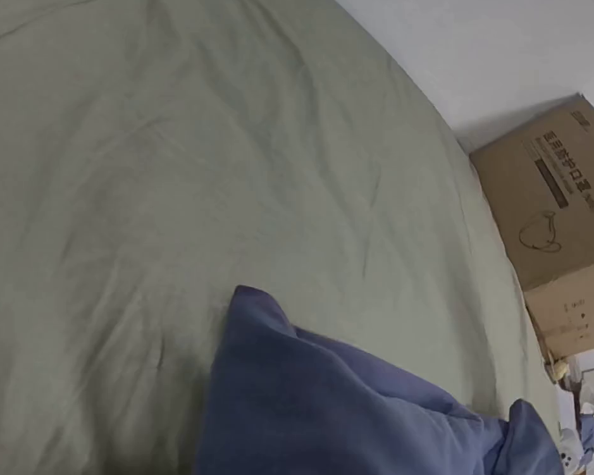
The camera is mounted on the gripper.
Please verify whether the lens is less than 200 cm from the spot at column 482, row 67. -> Yes
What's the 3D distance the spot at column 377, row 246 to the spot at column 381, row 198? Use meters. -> Best guess: 0.063 m.
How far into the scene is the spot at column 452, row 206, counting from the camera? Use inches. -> The camera is 20.5 in from the spot at column 452, row 206.
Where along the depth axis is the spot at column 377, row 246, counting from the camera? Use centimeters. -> It's roughly 25.4 cm from the lens.
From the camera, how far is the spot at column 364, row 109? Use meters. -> It's roughly 0.405 m from the lens.
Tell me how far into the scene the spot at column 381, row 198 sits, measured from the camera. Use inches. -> 11.9 in.
